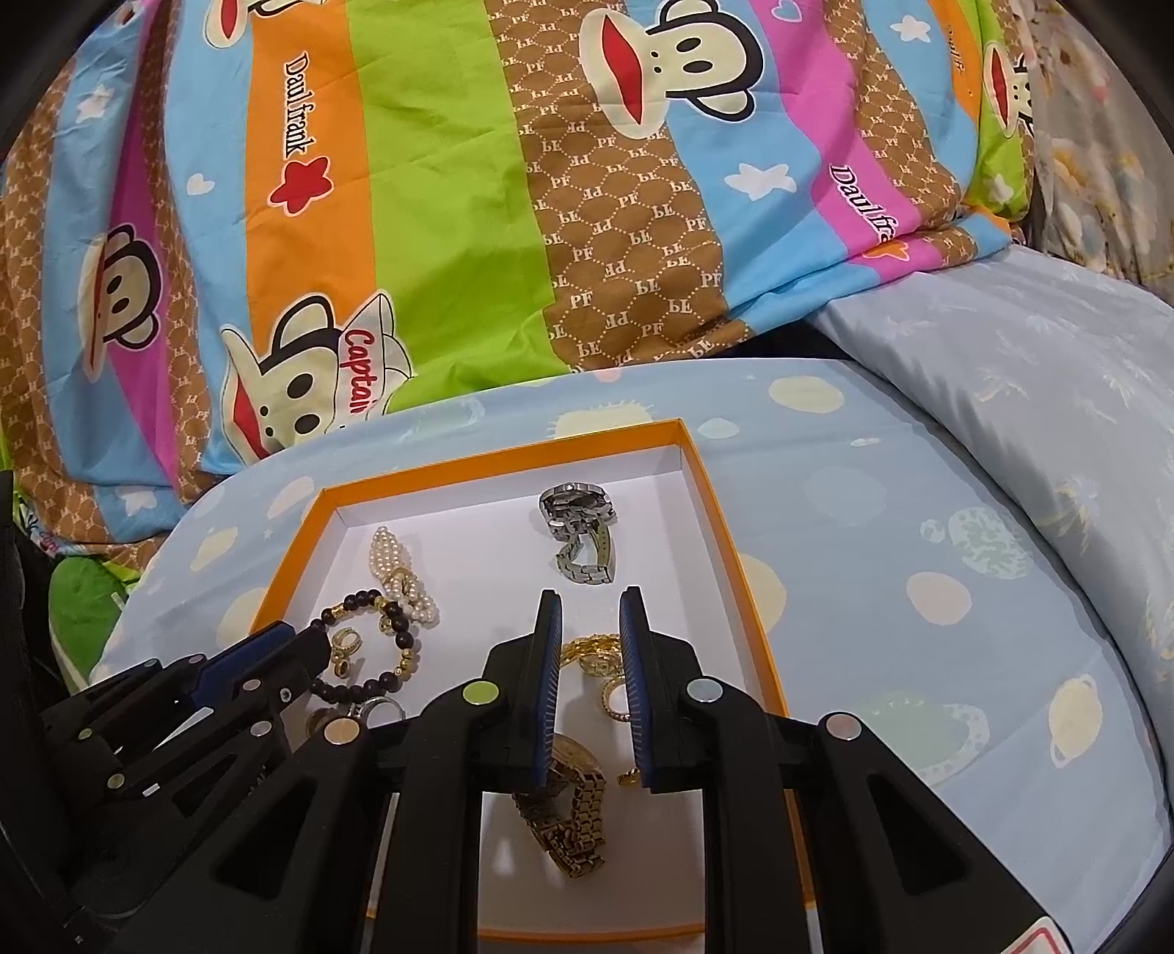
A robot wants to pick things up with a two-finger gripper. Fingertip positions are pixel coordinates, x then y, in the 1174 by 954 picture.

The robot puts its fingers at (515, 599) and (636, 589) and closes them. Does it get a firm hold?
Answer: No

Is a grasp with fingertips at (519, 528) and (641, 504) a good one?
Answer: Yes

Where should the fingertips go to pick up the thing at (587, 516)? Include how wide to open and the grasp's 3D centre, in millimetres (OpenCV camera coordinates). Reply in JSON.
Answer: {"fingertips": [[525, 534], [633, 523]], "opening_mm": 50, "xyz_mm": [-5, 16, 206]}

